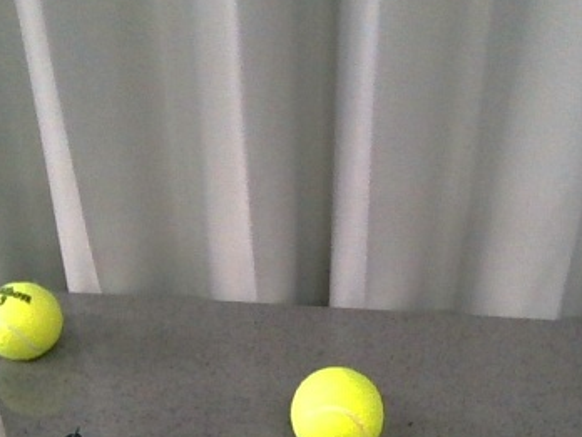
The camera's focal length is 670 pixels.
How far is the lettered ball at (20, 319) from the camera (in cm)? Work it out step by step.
Actual size ≈ 6.6 cm
Opposite edges: (20, 283), (20, 359)
Size in the image = 359 - 283 = 76 px
Distance from the camera = focal length × actual size / size in the image = 670 × 6.6 / 76 = 58.2 cm
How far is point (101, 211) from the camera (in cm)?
66.4
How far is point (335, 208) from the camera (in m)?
0.646
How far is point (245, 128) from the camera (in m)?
0.588
